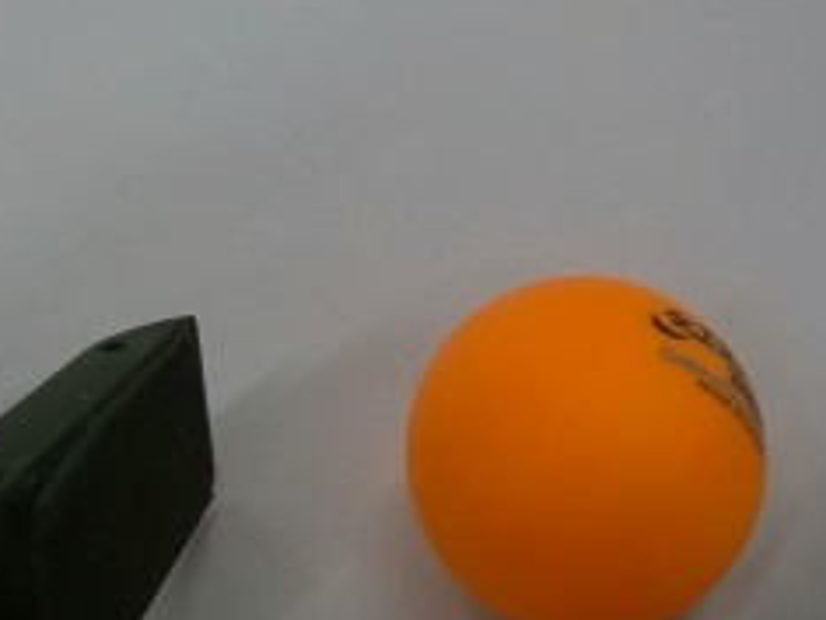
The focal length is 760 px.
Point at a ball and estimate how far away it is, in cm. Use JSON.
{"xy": [586, 453], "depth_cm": 7.3}
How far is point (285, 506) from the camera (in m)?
0.10
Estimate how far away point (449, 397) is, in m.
0.08
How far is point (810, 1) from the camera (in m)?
0.17
